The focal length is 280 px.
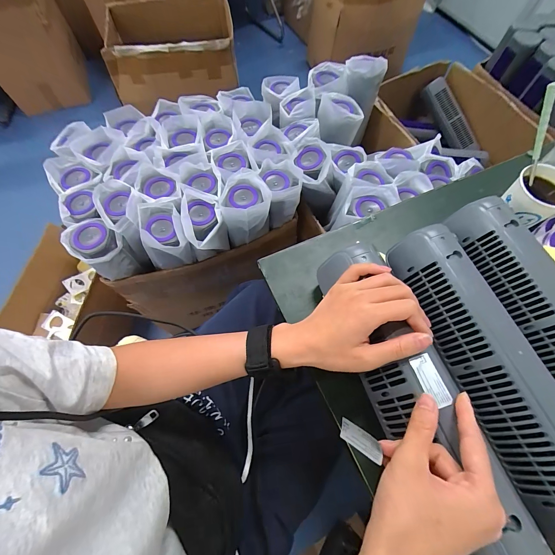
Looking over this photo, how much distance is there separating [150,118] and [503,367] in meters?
0.774

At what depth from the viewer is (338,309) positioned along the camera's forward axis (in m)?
0.270

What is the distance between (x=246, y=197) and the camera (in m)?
0.581

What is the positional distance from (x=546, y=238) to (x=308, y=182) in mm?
418

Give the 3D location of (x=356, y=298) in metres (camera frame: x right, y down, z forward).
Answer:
(0.076, 0.020, 0.264)

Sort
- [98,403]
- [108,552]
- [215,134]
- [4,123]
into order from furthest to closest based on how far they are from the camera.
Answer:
[4,123] > [215,134] > [98,403] > [108,552]

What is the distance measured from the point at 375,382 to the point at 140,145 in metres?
0.677

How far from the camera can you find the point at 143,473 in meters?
0.256

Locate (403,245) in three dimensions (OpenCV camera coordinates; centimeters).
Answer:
(15.6, -4.0, 34.0)

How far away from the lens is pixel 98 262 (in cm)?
54.7

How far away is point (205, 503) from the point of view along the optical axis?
30.9 centimetres

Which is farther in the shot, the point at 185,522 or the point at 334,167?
the point at 334,167

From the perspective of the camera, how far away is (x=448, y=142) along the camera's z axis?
1.037 m

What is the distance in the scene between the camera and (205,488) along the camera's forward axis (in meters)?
0.319

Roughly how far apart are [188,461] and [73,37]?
1981 millimetres

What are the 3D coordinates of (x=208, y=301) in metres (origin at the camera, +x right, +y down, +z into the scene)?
(-0.205, 0.070, 0.815)

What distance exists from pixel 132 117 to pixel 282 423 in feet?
2.443

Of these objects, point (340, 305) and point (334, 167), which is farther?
point (334, 167)

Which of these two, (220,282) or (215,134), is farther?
(220,282)

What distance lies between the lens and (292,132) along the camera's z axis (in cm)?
65.7

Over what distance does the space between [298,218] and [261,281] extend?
0.685ft

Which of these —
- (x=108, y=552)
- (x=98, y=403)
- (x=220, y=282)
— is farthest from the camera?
(x=220, y=282)

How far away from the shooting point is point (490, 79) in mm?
941
